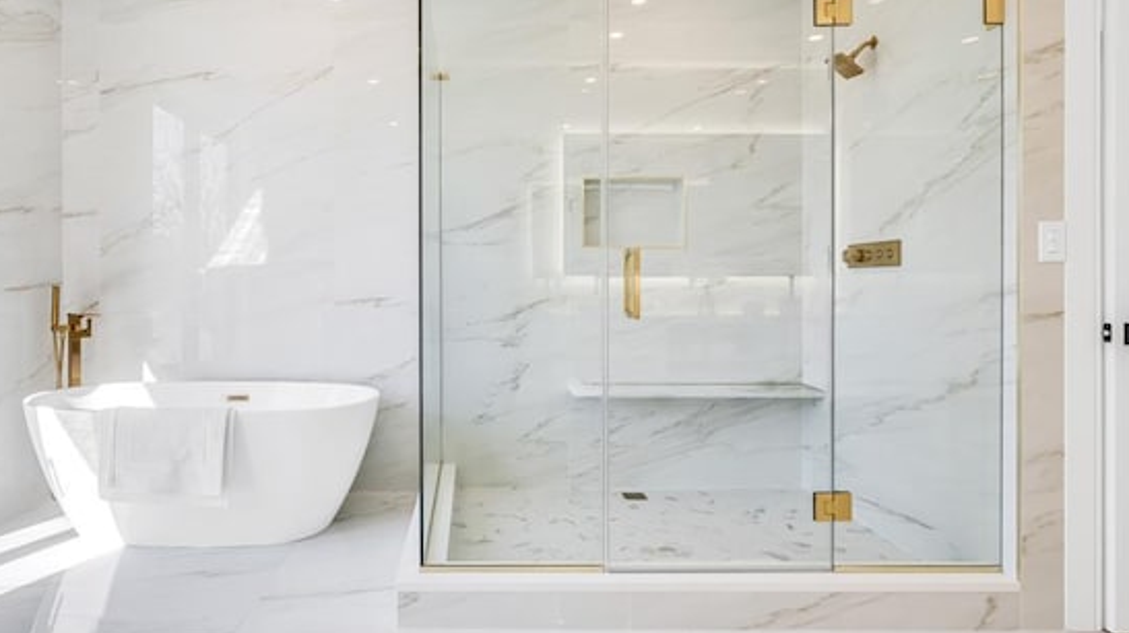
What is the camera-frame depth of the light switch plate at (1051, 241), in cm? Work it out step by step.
Edge pixels: (1051, 220), (1051, 262)
Physical size across the line of sight ~ 11.6 cm
Apparent size = 262 - 220 = 42 px
Focal length ~ 760 px
Distance from the camera = focal length * physical size / apparent size = 760 * 11.6 / 42 = 209.9 cm
